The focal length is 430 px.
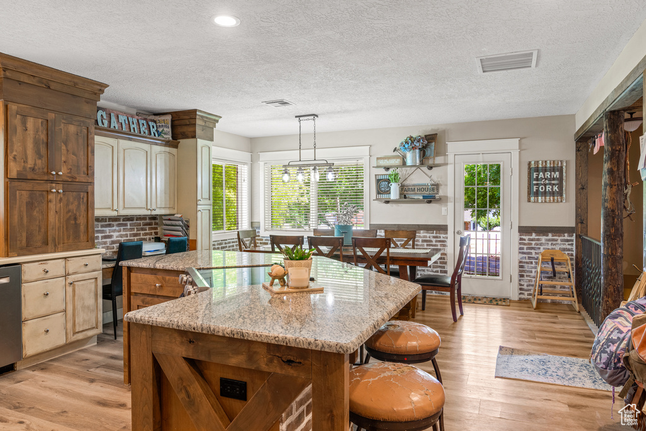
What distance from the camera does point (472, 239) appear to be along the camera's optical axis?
19.4 feet

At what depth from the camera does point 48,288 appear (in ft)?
11.6

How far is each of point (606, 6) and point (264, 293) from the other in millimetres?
2491

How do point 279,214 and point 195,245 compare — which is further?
point 279,214

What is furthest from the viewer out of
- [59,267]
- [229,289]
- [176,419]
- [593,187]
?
[593,187]

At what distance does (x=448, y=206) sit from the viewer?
5.96 m

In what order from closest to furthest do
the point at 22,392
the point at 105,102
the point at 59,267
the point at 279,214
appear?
the point at 22,392 < the point at 59,267 < the point at 105,102 < the point at 279,214

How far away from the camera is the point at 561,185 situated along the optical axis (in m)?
5.48

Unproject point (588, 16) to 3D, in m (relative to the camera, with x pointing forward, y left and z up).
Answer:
(2.56, -1.60, 1.20)

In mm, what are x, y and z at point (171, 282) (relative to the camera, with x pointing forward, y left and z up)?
(2795, 994, -438)

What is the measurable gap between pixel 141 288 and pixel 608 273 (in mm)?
3895

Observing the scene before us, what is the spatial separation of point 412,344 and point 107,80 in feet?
11.7

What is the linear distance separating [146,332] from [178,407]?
0.32 meters

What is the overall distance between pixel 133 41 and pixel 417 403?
290cm

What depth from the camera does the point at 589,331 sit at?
431 centimetres

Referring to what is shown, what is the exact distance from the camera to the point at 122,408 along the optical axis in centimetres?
270

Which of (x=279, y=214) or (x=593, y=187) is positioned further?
(x=279, y=214)

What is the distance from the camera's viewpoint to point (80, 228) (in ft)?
12.6

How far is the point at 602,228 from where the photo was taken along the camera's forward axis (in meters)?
3.97

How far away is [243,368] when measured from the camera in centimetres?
150

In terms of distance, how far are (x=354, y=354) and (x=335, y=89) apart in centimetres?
280

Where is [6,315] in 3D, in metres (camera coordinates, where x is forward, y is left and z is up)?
(3.22, 2.39, -0.75)

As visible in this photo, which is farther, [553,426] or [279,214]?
[279,214]
